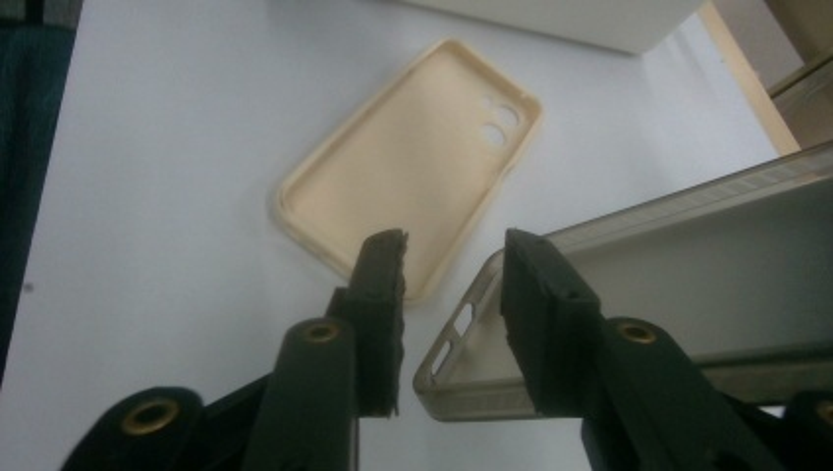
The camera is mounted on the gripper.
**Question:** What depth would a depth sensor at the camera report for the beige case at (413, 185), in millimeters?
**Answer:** 217 mm

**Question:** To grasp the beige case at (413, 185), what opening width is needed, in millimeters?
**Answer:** 81 mm

